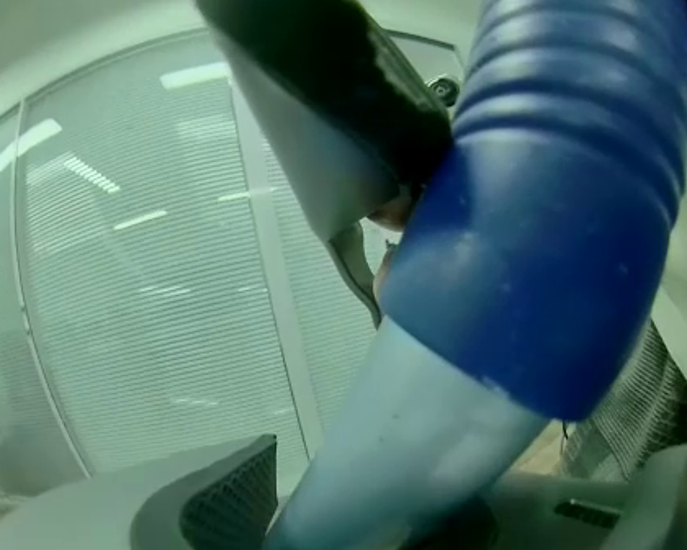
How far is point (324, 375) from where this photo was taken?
105.6 centimetres

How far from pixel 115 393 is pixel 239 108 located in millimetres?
1428

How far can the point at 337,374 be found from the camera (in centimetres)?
107.5

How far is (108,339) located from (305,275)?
934 millimetres

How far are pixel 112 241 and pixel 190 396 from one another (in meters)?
0.775

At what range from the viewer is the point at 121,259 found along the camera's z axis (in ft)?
2.639

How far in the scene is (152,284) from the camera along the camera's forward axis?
0.845 meters

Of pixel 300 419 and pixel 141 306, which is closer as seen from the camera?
pixel 141 306

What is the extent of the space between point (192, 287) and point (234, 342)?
29.6 centimetres

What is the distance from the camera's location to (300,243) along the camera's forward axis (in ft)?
3.404

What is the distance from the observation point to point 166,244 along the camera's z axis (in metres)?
0.868

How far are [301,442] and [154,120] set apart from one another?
168.3cm

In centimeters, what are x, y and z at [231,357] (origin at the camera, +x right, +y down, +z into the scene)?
(-47.3, 34.5, 93.3)

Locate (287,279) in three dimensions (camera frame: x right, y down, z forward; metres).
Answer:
(-0.235, 0.014, 1.015)

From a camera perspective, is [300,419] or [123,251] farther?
[300,419]

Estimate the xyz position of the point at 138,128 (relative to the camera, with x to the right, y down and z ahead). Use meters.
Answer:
(-0.886, -0.710, 0.832)

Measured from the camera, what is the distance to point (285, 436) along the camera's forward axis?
0.991 m

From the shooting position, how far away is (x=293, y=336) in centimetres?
101.7

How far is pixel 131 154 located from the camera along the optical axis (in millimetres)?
824

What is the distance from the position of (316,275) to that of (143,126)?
105.8cm
